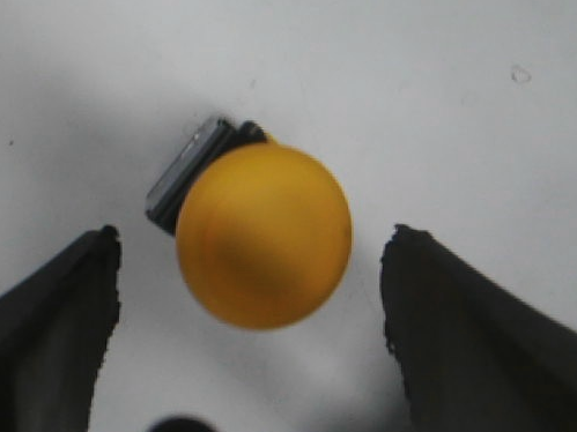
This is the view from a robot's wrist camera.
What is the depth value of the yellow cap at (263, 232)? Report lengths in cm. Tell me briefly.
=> The yellow cap at (263, 232) sits 11.9 centimetres from the camera.
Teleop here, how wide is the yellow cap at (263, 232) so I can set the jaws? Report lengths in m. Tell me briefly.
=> To grasp the yellow cap at (263, 232), the gripper must open about 0.039 metres.
